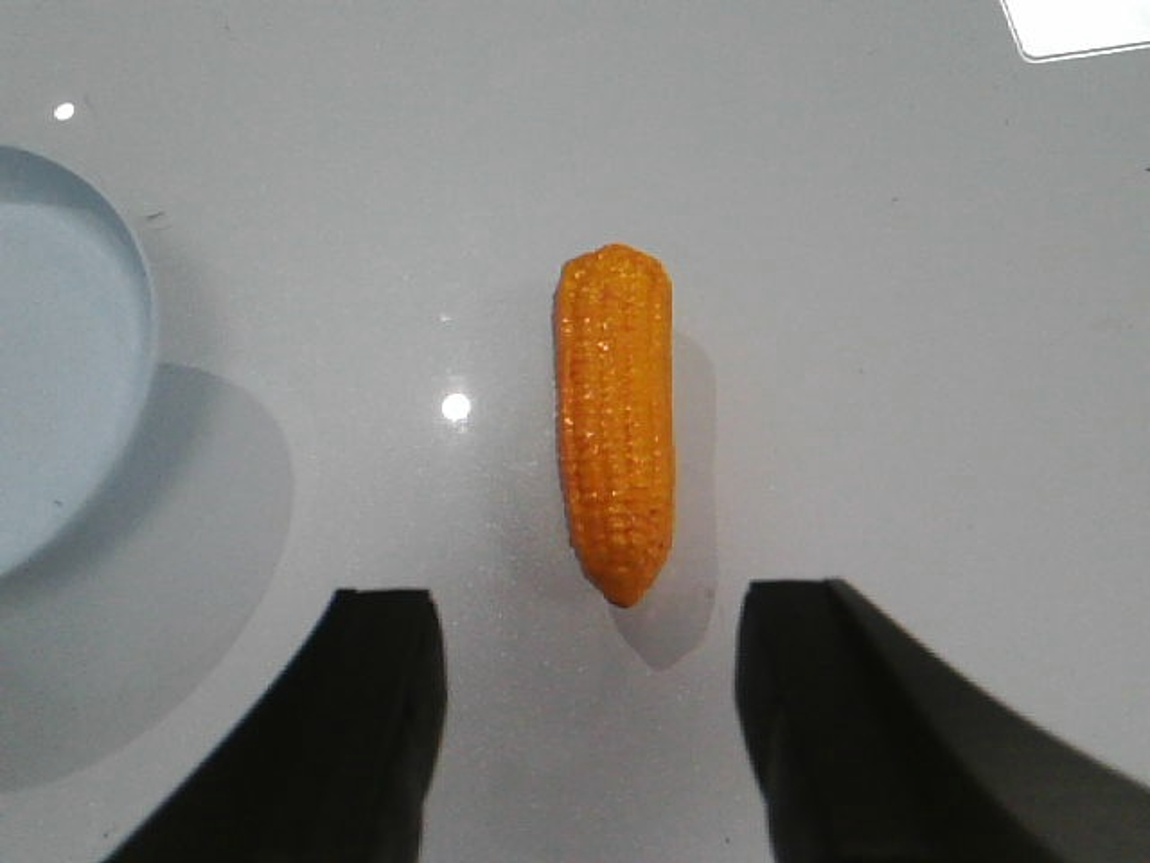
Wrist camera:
Prompt: Wider than 7 cm? I mean the corn seen at (613, 297).
Response: no

Prompt: What distance is the corn seen at (613, 297) from the camera at? Measure in centimeters. Reply in plain English.
Response: Estimated at 32.3 cm.

Prompt: Tell me the actual length of the corn seen at (613, 297). Measure in centimeters. Reply in plain English.
Response: I'd put the corn seen at (613, 297) at 13.5 cm.

